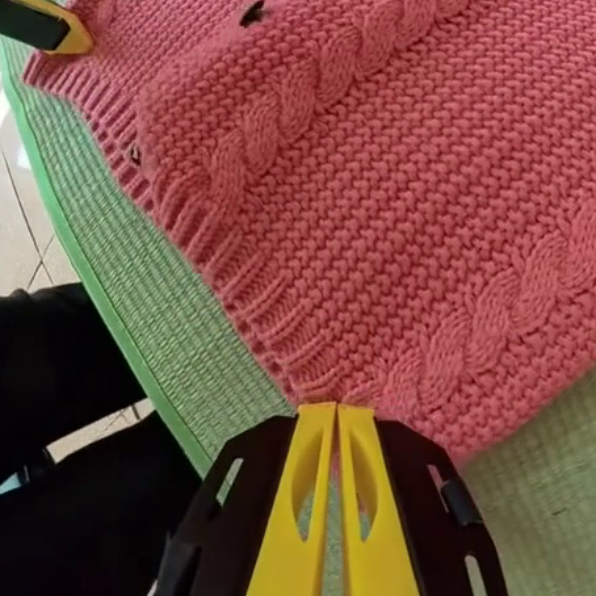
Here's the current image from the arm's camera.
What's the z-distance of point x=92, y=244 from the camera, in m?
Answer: Around 0.224 m.
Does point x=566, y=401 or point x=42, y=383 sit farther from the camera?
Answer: Point x=42, y=383.
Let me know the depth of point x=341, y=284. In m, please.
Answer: Around 0.153 m.
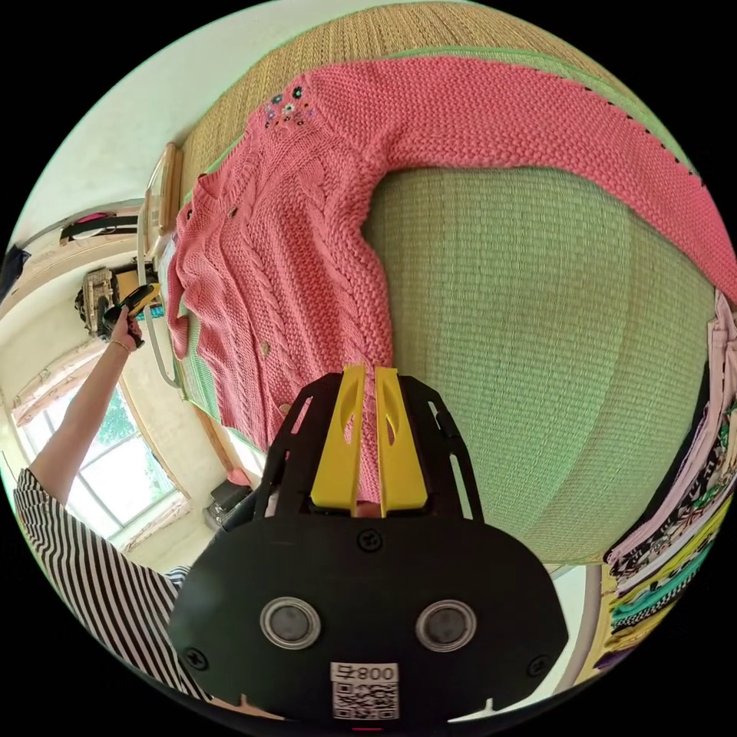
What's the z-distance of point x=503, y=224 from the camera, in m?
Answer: Around 0.115 m.
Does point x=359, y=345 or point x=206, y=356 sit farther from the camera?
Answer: Point x=206, y=356.
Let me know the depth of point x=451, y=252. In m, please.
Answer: Around 0.142 m.
